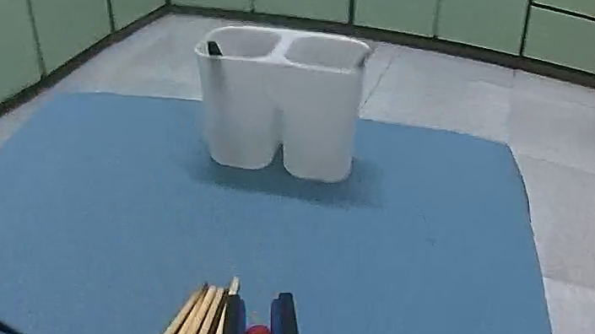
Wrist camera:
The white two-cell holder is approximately 14.4 cm in width.
